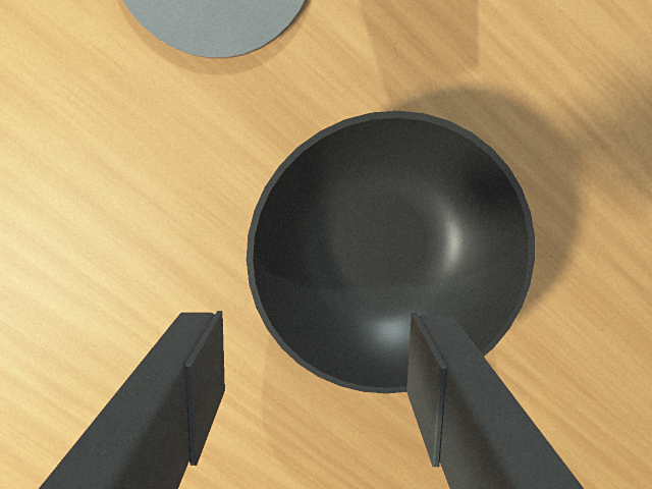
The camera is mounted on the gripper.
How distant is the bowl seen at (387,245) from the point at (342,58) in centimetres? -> 9.8 cm
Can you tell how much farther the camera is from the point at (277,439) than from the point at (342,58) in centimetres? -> 4.1 cm
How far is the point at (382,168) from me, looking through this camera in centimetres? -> 24.3 cm
